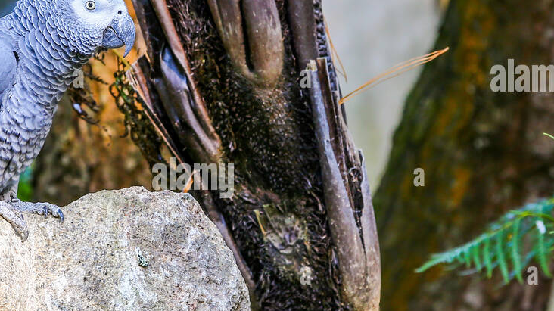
* **range to the dead pine needle at 396,71 (m):** 0.958
* **sensor-to-point 356,276 distance (m):** 0.840
* **true distance point 356,276 to the dead pine needle at 396,71 (m):** 0.232
* **point 355,186 distance from point 329,284 (m):** 0.088
* **point 46,90 observed depth (m):** 0.850
* **point 329,284 z distance from camera (m):** 0.852
